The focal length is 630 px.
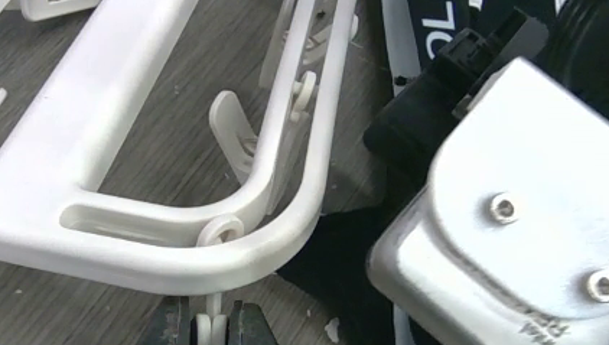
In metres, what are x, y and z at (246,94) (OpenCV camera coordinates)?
(-0.029, -0.037, 0.301)

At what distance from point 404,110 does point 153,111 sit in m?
0.134

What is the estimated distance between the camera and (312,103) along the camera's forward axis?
17.0 cm

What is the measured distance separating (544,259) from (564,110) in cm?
2.6

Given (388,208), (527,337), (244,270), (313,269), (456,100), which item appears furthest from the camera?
(388,208)

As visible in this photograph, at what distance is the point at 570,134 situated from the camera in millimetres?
113

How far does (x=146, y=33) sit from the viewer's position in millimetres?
180

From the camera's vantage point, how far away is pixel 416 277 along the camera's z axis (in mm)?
110

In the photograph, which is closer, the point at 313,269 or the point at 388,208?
the point at 313,269

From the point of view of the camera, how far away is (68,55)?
0.169 meters

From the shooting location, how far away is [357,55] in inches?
13.18

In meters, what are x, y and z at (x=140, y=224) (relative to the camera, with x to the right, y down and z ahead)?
(-0.036, 0.011, 0.133)

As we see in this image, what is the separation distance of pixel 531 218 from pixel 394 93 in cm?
21.0

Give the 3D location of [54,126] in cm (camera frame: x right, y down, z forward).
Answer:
(-6.2, -1.2, 14.9)

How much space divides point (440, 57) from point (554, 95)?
103 millimetres

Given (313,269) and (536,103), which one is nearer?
(536,103)

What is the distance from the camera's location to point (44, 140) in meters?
0.145

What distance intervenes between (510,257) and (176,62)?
22.1cm

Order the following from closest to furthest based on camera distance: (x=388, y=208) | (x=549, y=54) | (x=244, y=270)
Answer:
(x=244, y=270) → (x=549, y=54) → (x=388, y=208)

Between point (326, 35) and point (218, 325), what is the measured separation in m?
0.101

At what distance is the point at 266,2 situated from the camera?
12.99 inches

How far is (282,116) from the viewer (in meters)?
0.158

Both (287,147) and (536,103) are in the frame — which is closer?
(536,103)
